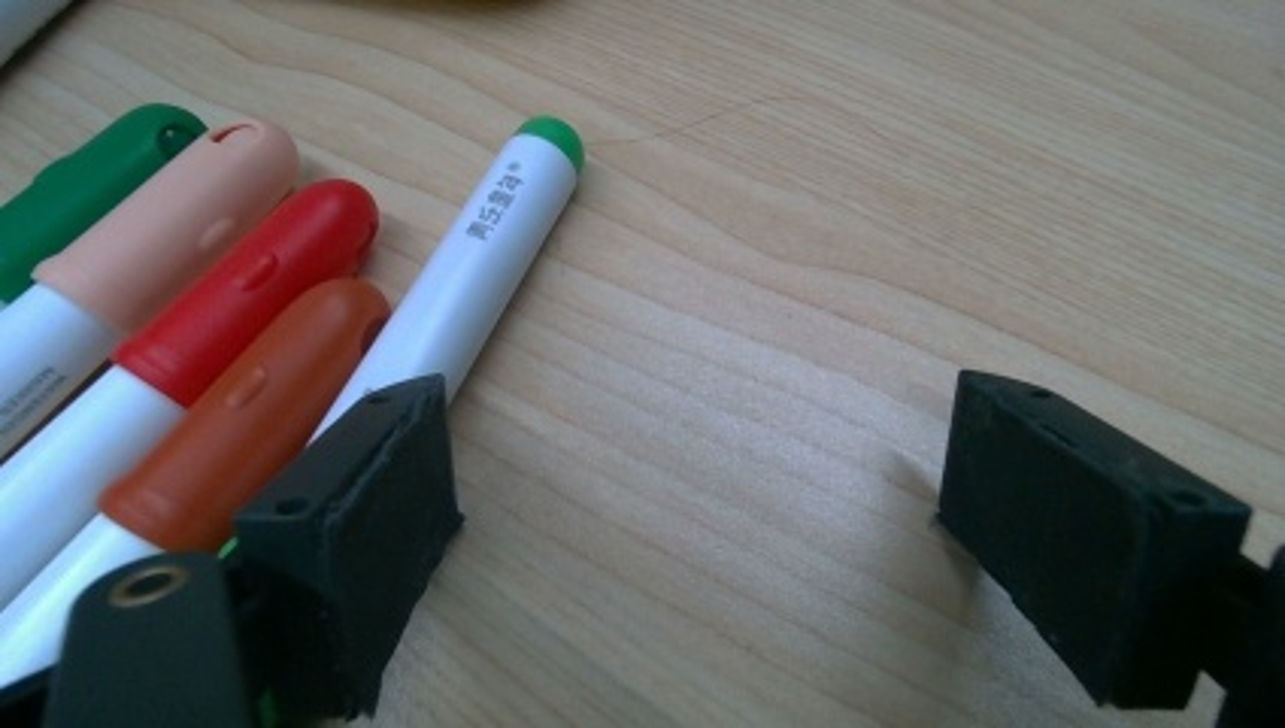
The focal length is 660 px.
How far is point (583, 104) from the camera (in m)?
0.15
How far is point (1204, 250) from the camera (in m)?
0.13
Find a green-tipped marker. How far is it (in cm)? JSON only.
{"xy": [486, 229], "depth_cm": 11.1}
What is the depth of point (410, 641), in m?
0.09
